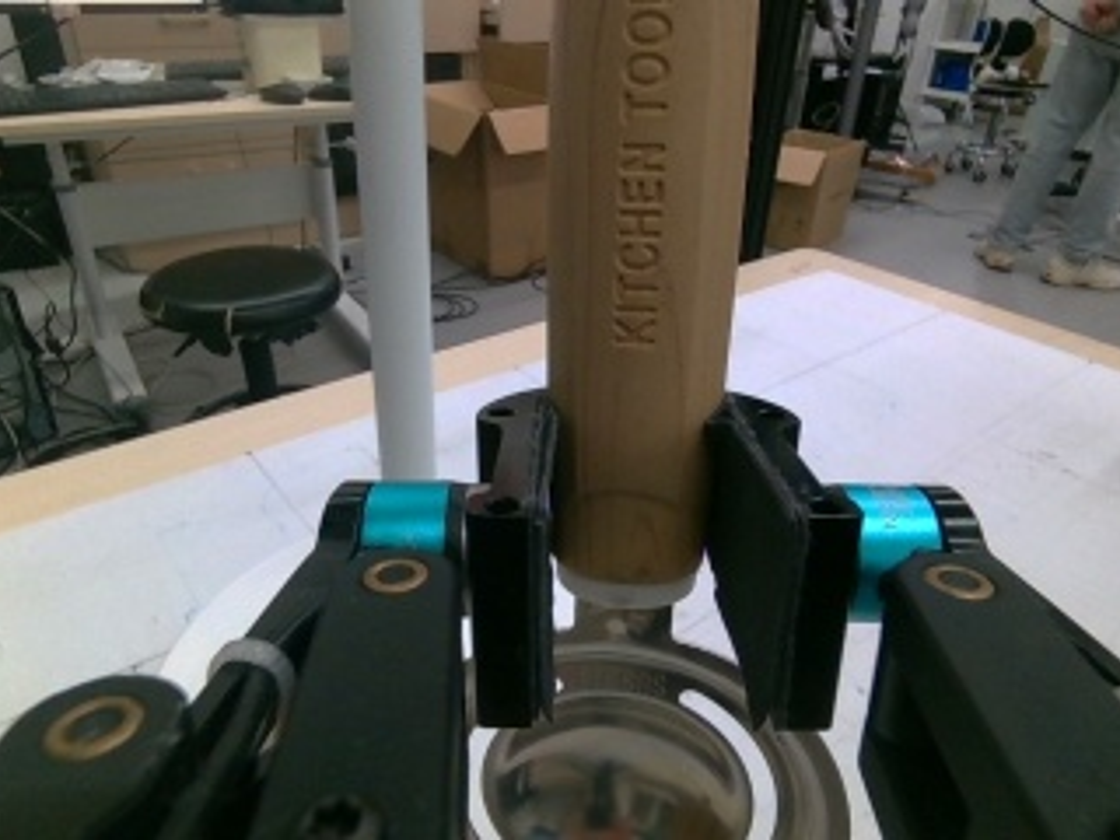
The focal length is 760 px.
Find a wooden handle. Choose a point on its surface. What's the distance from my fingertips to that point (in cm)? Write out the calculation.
Where the fingertips would meet: at (626, 462), depth ≈ 11.2 cm
Wooden handle: at (638, 278), depth ≈ 9.1 cm
Ahead = object depth - fingertip depth = 9.1 - 11.2 = -2.1 cm
Right of the fingertips ≈ -0.1 cm
Down from the fingertips ≈ -2.3 cm
Distance = √(ahead² + right² + down²) = √((-2.1)² + (-0.1)² + (-2.3)²) = 3.1 cm
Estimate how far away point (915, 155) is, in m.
3.810
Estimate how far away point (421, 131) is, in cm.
20.7
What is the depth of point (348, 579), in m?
0.069
